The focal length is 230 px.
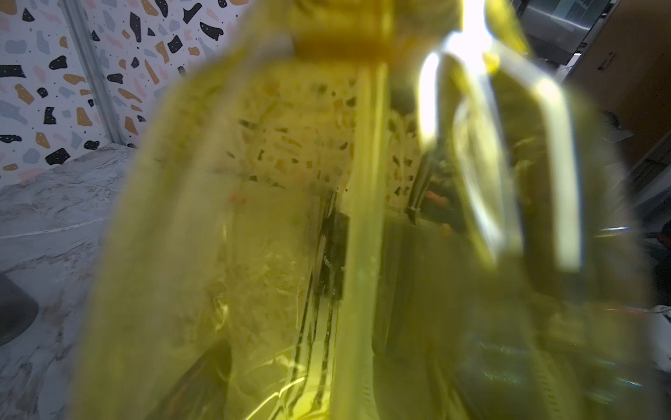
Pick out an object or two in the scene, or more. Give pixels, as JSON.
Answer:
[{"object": "yellow bottle", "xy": [254, 254]}, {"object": "pale dip tube", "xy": [362, 217]}]

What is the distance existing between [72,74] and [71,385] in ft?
2.368

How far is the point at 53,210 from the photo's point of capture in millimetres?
494

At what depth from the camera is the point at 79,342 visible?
0.337 m

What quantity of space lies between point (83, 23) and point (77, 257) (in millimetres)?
584

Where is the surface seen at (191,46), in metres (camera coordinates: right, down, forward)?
(-0.369, -0.427, 0.619)

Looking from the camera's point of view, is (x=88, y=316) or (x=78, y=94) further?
(x=78, y=94)

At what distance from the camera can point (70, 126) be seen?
0.639 metres

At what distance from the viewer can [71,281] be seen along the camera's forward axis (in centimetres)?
39.6

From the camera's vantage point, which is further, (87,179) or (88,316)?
(87,179)

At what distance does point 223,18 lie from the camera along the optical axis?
0.583 m

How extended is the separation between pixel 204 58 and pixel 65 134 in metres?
0.421

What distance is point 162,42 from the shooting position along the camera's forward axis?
0.619 meters

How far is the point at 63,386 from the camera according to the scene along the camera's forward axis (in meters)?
0.299

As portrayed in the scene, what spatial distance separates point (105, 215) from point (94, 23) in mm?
489

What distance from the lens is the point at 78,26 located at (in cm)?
59.0

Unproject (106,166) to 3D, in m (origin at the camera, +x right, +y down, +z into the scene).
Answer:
(-0.604, -0.132, 0.629)
